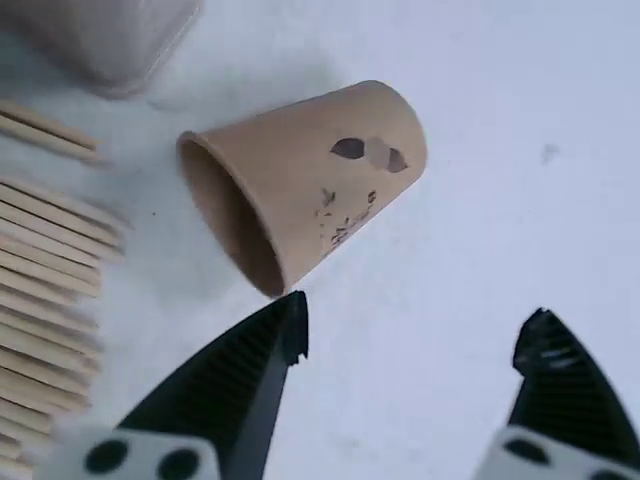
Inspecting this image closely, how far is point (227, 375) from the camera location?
9.7 centimetres

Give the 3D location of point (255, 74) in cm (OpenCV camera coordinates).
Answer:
(-3.5, -7.9, 21.6)

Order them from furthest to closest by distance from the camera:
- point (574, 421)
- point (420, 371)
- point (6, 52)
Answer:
point (420, 371) → point (6, 52) → point (574, 421)

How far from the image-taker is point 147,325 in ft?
0.65

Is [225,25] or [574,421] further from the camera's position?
[225,25]

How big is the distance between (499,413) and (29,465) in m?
0.24

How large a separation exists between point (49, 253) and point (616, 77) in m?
0.35

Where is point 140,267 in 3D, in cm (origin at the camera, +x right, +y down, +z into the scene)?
(-8.2, 1.2, 19.8)

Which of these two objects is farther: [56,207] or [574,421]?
[56,207]

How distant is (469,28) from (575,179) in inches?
4.59

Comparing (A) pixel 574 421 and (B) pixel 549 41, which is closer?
(A) pixel 574 421

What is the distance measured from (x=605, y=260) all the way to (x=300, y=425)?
0.23 metres

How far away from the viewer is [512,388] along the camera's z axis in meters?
0.27

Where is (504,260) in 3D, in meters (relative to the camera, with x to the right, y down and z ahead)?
(0.105, 0.012, 0.270)

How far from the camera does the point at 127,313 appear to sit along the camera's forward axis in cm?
19.7

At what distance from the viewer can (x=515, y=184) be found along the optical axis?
0.27 m

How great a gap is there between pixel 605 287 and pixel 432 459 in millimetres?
162

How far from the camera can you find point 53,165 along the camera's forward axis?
0.19 metres

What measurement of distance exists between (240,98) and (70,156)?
0.254 ft

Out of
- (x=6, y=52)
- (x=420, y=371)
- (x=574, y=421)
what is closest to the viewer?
(x=574, y=421)

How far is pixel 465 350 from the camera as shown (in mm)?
261

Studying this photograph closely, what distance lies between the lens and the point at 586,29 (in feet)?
0.95

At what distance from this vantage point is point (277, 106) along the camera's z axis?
220mm
